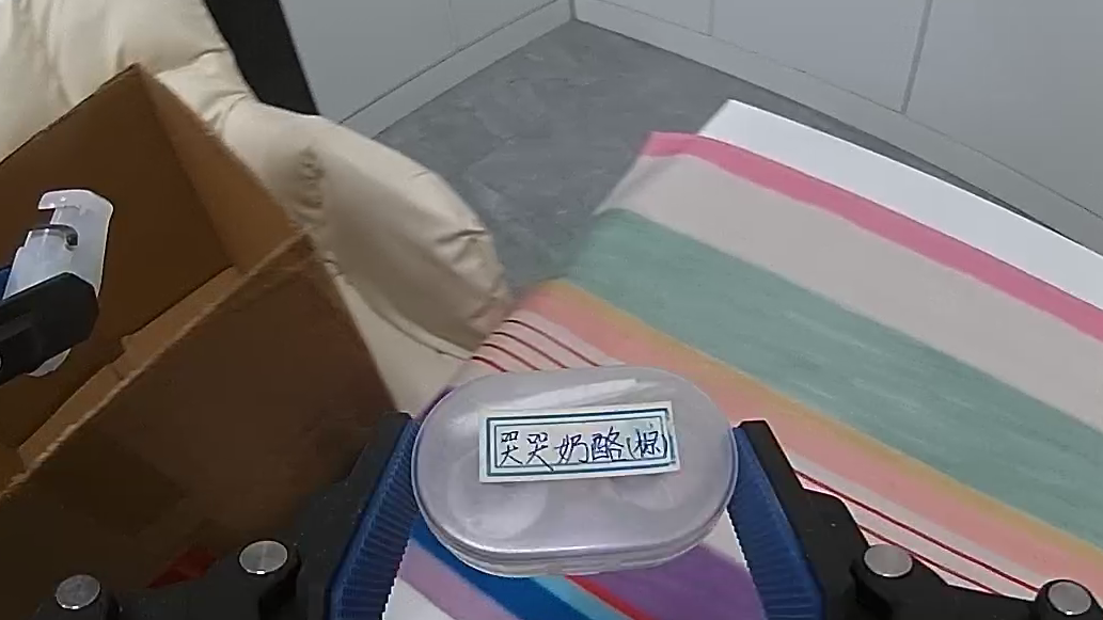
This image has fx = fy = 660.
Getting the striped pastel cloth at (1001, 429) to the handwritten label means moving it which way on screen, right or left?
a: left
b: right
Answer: a
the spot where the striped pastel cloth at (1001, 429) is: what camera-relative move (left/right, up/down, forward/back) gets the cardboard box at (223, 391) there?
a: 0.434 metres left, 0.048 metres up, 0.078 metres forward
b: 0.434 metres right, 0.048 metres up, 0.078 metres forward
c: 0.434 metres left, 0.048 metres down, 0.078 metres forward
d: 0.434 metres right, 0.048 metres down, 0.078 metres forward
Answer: d
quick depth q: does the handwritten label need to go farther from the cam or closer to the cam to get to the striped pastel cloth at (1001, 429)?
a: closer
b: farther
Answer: b
